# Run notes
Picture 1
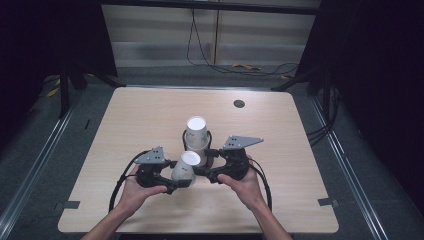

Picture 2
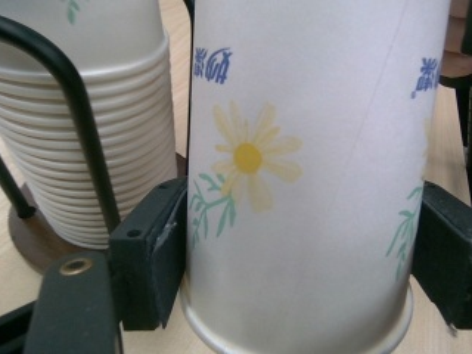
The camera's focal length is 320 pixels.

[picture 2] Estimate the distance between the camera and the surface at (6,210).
approx. 19.8 centimetres

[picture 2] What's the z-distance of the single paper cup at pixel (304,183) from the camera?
approx. 5.1 centimetres

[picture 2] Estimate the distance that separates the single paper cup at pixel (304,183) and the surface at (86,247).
approx. 15.5 centimetres

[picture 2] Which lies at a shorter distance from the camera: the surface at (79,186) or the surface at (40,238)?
the surface at (79,186)

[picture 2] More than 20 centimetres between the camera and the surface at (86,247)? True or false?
false

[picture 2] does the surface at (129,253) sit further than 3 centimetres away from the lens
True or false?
true

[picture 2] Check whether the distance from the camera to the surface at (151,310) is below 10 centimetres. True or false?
true

